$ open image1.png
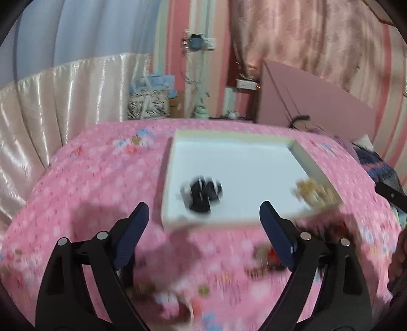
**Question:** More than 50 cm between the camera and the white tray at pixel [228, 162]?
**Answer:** no

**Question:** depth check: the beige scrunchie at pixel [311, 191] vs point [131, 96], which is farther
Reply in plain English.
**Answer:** Point [131, 96] is the farther one.

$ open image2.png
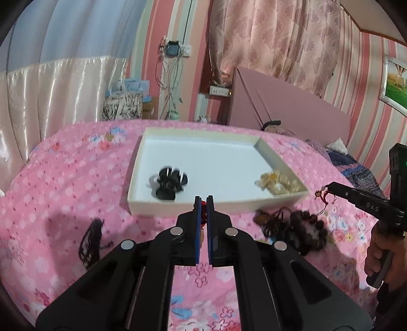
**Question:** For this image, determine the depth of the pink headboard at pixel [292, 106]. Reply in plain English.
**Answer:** 119.5 cm from the camera.

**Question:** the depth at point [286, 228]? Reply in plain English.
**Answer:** That's 20.0 cm.

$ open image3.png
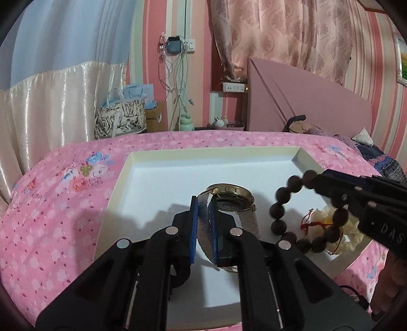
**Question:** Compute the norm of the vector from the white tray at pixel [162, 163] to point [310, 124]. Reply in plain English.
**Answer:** About 122.5 cm.

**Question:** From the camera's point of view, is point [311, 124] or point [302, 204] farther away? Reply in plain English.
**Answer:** It would be point [311, 124].

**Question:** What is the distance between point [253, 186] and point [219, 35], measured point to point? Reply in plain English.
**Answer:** Roughly 93.2 cm in a straight line.

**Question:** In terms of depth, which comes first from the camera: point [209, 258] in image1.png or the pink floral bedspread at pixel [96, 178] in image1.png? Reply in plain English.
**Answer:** point [209, 258] in image1.png

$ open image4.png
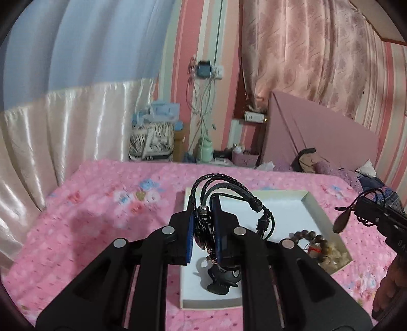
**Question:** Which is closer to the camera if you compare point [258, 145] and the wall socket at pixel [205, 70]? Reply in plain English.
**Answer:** The nearer one is the wall socket at pixel [205, 70].

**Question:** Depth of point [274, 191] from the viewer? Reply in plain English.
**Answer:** Close to 34.4 cm.

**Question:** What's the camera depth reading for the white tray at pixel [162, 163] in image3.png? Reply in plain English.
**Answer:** About 26.0 cm.

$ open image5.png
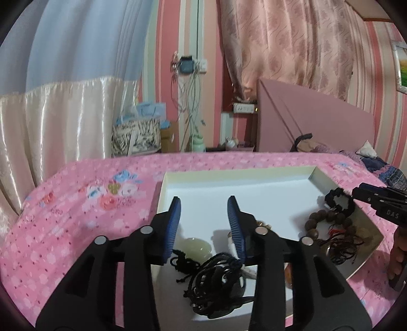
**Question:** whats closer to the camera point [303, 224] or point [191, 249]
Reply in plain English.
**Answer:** The closer one is point [191, 249].

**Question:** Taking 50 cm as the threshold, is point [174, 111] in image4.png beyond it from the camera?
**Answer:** yes

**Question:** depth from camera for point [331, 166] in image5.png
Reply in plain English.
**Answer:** It's roughly 34.4 cm from the lens.

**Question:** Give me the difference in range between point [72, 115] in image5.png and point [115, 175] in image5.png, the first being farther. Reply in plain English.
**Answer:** 6.3 cm farther.

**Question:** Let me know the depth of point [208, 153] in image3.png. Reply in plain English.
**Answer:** Looks like 26.5 cm.

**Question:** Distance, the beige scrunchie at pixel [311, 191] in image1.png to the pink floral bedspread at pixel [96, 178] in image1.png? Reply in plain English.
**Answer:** Roughly 41.0 cm.

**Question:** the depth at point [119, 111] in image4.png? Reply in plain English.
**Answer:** Maybe 46.7 cm.

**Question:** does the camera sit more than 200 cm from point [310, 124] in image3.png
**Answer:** no

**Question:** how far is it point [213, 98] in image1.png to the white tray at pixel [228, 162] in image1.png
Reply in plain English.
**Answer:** My estimate is 89.6 cm.

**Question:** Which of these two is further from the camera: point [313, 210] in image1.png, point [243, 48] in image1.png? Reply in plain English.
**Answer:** Point [243, 48] in image1.png, I'd say.

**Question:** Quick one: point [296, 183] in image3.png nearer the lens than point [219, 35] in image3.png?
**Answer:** yes

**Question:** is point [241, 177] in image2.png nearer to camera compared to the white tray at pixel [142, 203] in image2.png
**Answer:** no

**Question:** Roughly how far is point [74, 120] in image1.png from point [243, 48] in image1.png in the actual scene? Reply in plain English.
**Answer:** Straight line: 102.8 cm.

